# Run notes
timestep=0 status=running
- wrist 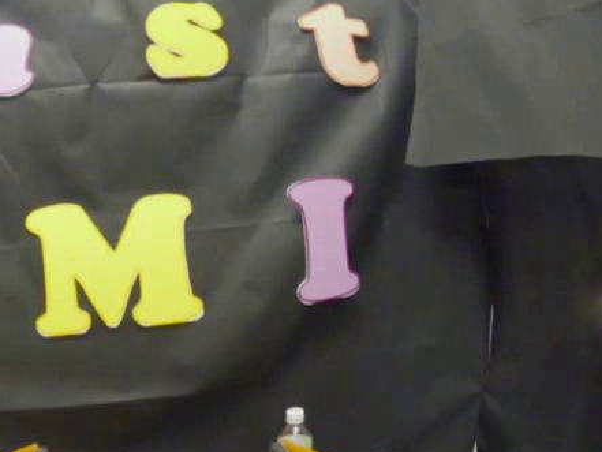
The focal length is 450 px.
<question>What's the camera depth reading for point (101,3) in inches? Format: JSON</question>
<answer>{"answer_in": 36.4}</answer>
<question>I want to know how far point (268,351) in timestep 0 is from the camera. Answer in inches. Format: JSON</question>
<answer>{"answer_in": 36.9}</answer>
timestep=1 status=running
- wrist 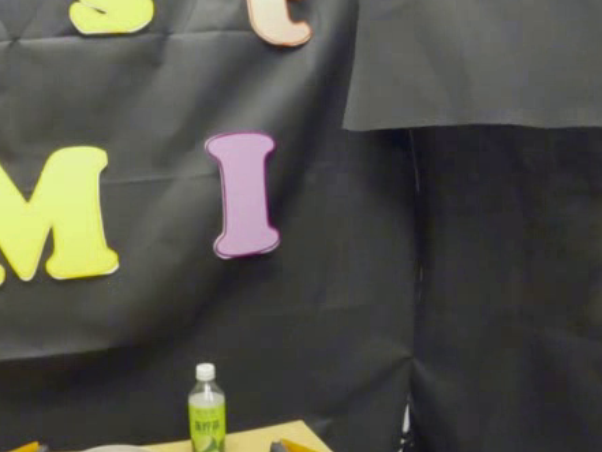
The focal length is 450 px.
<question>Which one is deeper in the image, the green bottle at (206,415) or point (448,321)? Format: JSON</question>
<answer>{"answer": "point (448,321)"}</answer>
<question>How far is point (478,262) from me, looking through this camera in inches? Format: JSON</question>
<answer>{"answer_in": 39.3}</answer>
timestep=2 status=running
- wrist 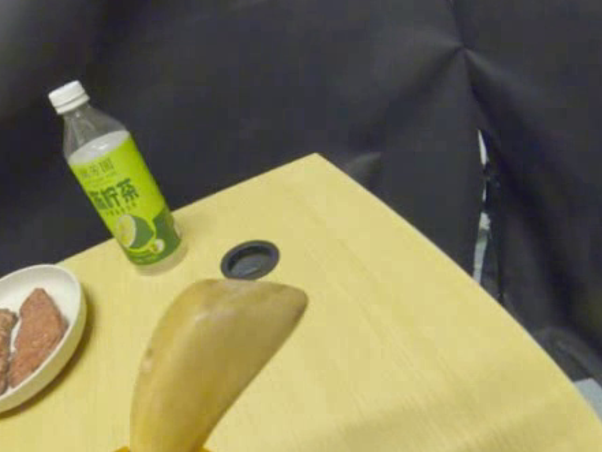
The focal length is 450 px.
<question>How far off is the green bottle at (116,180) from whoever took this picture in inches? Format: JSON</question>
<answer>{"answer_in": 13.9}</answer>
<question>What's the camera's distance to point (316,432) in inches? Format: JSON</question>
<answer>{"answer_in": 9.5}</answer>
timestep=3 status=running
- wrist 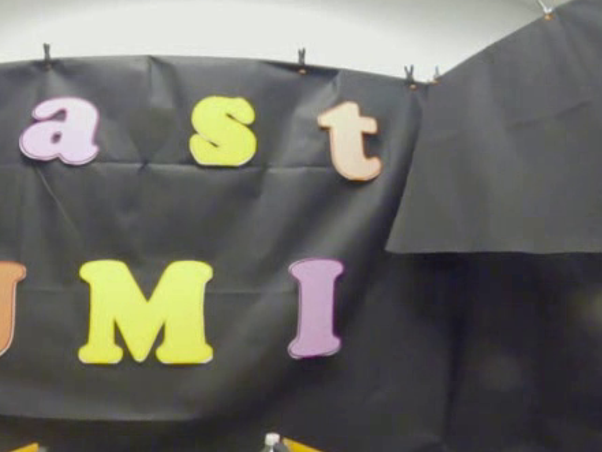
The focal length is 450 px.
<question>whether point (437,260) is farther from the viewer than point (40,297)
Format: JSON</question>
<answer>{"answer": true}</answer>
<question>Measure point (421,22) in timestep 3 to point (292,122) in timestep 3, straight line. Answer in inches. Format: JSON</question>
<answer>{"answer_in": 46.9}</answer>
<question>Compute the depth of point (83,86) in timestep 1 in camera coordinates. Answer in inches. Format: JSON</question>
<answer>{"answer_in": 33.3}</answer>
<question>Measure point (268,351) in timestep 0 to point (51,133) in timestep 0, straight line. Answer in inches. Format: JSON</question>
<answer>{"answer_in": 28.8}</answer>
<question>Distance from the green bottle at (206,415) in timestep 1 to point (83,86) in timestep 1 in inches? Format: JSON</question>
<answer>{"answer_in": 31.8}</answer>
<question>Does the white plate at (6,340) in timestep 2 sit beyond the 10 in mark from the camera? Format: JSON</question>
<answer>{"answer": true}</answer>
